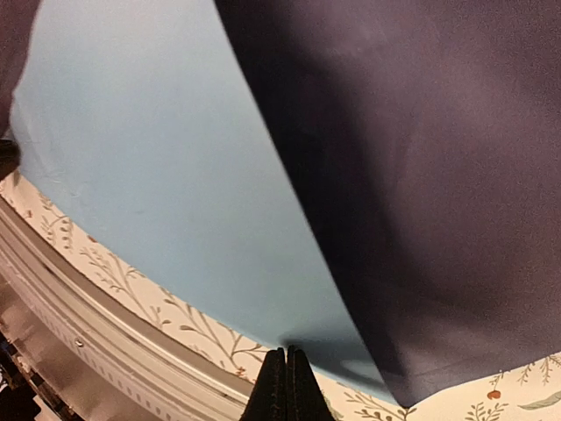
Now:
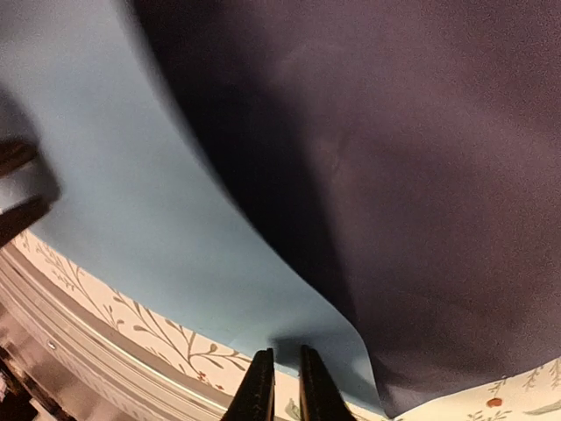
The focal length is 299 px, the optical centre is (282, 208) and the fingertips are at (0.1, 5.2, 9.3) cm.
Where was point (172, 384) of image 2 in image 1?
[206, 379]
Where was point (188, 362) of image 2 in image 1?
[230, 358]
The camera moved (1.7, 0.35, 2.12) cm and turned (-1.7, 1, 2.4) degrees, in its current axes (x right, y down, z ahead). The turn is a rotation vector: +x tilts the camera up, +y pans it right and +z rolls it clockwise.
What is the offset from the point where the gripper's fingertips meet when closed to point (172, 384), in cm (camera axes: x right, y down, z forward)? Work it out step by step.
Same point in image 1: (206, 379)
Lens distortion: too large to triangulate
Depth ≈ 13.8 cm
Right of the camera ≈ -6.1 cm
Down from the camera ≈ 9.7 cm
Offset = (right, down, depth) − fingertips = (-6.1, 9.7, 13.8) − (0.1, 5.2, 9.3) = (-6.2, 4.5, 4.5) cm
Would the fingertips close on that exact spot? no
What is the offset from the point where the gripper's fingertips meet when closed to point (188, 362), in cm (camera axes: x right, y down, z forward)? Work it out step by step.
Same point in image 1: (230, 358)
Lens distortion: too large to triangulate
Depth ≈ 12.1 cm
Right of the camera ≈ -4.3 cm
Down from the camera ≈ 7.1 cm
Offset = (right, down, depth) − fingertips = (-4.3, 7.1, 12.1) − (0.1, 5.2, 9.3) = (-4.4, 1.9, 2.8) cm
Would the fingertips close on that exact spot? no
